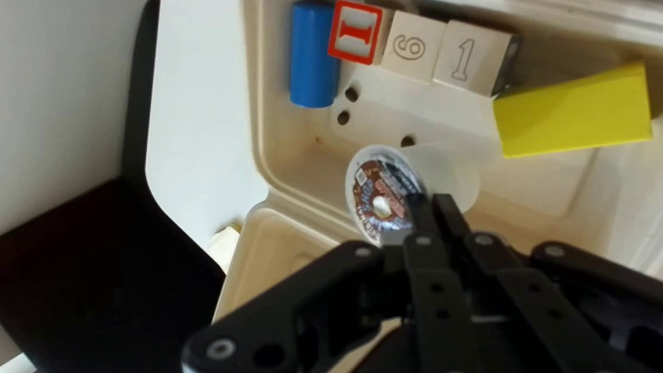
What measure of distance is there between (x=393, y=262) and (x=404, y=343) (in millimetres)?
39

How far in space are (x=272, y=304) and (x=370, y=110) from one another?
0.199 meters

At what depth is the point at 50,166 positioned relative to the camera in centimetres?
92.2

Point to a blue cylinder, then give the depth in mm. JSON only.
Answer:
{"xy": [313, 56], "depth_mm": 262}

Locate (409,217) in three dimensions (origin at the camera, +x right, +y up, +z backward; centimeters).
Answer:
(2.7, -1.1, -14.8)

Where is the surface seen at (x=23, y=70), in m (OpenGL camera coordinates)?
(-0.512, 0.193, -0.734)

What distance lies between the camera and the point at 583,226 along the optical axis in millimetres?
220

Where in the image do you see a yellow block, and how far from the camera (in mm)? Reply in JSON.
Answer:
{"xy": [575, 111], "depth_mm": 181}

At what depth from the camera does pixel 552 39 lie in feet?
0.652

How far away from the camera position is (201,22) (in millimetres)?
342

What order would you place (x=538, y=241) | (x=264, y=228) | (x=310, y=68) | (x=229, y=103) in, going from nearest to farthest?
(x=538, y=241), (x=310, y=68), (x=264, y=228), (x=229, y=103)

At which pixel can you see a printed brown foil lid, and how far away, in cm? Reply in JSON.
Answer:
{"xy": [375, 192], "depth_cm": 17.0}

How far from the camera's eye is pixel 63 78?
2.633 feet

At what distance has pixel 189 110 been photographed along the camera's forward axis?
15.68 inches

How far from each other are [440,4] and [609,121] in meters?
0.096

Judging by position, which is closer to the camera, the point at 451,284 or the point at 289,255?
the point at 451,284

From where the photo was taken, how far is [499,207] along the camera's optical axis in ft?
0.830

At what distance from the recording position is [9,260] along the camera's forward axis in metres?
0.916

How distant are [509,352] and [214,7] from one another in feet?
1.053

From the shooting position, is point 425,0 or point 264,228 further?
point 264,228
